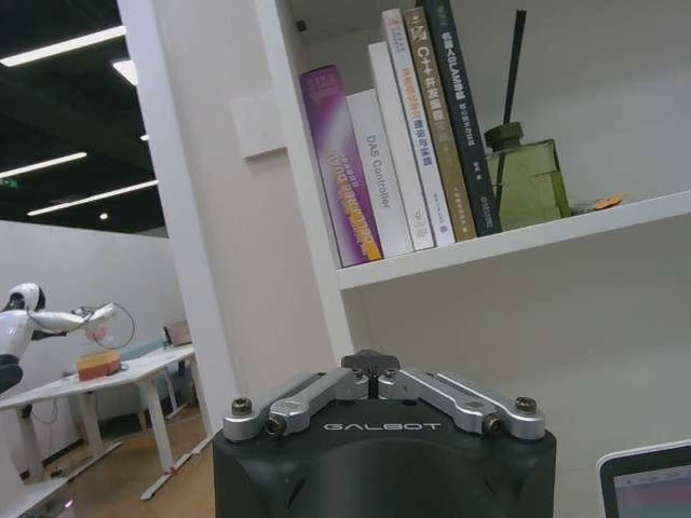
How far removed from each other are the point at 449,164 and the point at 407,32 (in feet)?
0.45

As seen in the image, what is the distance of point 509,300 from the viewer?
0.59 metres

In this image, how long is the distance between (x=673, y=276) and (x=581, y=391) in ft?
0.65

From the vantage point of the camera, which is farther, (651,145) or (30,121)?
(30,121)

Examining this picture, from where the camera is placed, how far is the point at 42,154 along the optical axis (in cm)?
534.5

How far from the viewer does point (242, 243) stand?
2.069ft

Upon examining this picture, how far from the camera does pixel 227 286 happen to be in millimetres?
634

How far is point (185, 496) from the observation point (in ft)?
7.71

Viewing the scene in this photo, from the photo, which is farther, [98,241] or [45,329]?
[98,241]

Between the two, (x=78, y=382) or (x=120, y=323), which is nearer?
(x=78, y=382)

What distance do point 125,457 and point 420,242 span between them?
11.613 feet

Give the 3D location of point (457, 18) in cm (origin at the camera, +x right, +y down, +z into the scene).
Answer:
(15.5, -34.4, 58.9)

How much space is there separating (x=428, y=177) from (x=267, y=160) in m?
0.30

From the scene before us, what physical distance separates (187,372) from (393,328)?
4141mm

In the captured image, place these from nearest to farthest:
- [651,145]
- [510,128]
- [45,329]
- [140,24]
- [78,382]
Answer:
[510,128] < [651,145] < [140,24] < [45,329] < [78,382]

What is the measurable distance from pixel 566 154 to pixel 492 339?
0.902 feet

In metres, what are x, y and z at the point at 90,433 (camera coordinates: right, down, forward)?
(-1.920, 1.262, 3.166)

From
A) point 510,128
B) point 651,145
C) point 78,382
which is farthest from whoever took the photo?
point 78,382

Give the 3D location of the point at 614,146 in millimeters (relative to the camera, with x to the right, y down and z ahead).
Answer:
(368, -163, 577)

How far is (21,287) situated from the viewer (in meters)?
2.37

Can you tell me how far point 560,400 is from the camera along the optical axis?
1.922ft

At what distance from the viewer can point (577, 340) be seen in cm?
58.3

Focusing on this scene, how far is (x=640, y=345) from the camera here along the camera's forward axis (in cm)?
57.6
